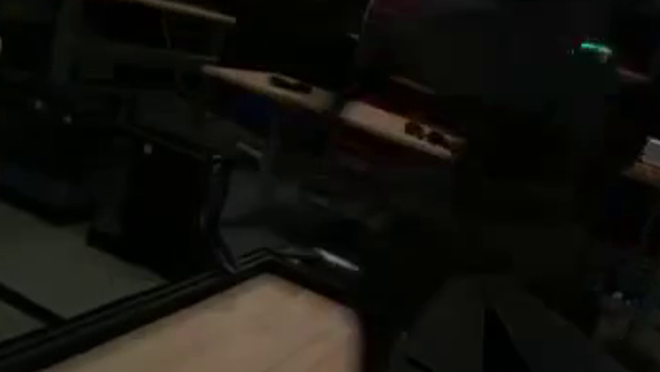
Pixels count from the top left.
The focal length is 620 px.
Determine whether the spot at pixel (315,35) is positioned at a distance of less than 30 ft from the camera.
Yes.

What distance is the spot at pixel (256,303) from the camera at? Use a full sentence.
Along the camera's viewing axis, the spot at pixel (256,303) is 2.5 ft out.

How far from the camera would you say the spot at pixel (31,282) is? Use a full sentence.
The range from the camera to the spot at pixel (31,282) is 8.0 ft.

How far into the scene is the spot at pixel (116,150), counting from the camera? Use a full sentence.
Seen from the camera, the spot at pixel (116,150) lies at a depth of 9.1 ft.

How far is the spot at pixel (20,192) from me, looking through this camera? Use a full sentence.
The camera is separated from the spot at pixel (20,192) by 9.9 ft.

